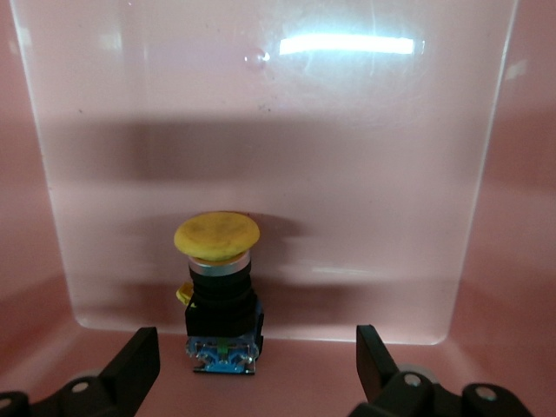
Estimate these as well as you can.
What depth would a depth sensor at the camera report for the button seen at [217, 290]?
A: 28.5 centimeters
B: 16.0 centimeters
C: 9.0 centimeters
B

Estimate the distance from the camera to the surface at [142, 270].
A: 18.8 centimeters
B: 10.7 centimeters
A

Tell me the distance from the viewpoint to the surface at [520, 316].
A: 107.2 centimeters
B: 14.9 centimeters
C: 55.6 centimeters
D: 28.8 centimeters
B

Find the distance between the surface at [461, 167] and the camera.
A: 10.4 centimeters
B: 6.7 centimeters
C: 16.0 centimeters
C

From where this photo was taken, how far away is the surface at [512, 328]?
A: 15.3 centimeters
B: 30.6 centimeters
C: 7.7 centimeters
D: 61.1 centimeters
A

What's the distance to the surface at [312, 390] from the camera position?
A: 79.3 centimeters
B: 169.1 centimeters
C: 37.2 centimeters
D: 17.4 centimeters
D

What depth does the camera see the surface at [270, 107] at?
A: 15.6 centimeters
B: 30.5 centimeters
A

How far back from the lens is the surface at [408, 331]?
A: 19.3 centimeters
B: 31.4 centimeters
C: 51.2 centimeters
A

